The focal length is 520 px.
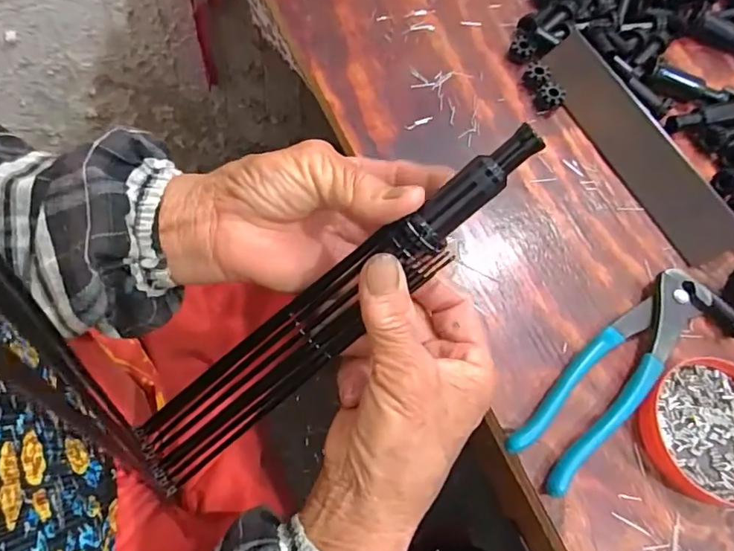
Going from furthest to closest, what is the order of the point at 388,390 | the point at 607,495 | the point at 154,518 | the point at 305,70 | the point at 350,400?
the point at 305,70
the point at 154,518
the point at 607,495
the point at 350,400
the point at 388,390

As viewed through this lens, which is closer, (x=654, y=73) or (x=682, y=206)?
(x=682, y=206)

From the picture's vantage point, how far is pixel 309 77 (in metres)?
0.389

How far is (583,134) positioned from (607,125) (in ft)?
0.054

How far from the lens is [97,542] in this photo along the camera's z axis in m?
0.240

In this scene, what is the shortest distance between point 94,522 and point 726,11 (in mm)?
604

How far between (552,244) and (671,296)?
7.6 cm

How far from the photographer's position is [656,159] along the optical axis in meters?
0.376

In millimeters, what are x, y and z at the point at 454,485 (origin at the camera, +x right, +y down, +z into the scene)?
(174, 421, 1041)

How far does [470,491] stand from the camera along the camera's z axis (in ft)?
3.405

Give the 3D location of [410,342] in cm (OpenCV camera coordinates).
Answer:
(1.9, 2.9, 22.7)

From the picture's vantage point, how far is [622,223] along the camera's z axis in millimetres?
370

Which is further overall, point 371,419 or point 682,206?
point 682,206

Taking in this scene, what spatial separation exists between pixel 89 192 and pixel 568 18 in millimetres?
384

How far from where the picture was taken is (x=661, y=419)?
0.306m

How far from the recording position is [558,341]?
0.324 metres

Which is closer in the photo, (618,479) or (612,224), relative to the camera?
(618,479)

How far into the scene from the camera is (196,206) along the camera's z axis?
25.0cm

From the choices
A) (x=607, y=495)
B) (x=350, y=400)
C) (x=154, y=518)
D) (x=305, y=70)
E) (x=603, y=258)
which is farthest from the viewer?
(x=305, y=70)

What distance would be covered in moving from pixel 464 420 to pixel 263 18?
634 millimetres

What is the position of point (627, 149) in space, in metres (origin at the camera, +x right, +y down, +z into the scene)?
(0.187, -0.091, 0.385)

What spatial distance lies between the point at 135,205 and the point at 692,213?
352 millimetres

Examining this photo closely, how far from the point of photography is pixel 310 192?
0.785 feet
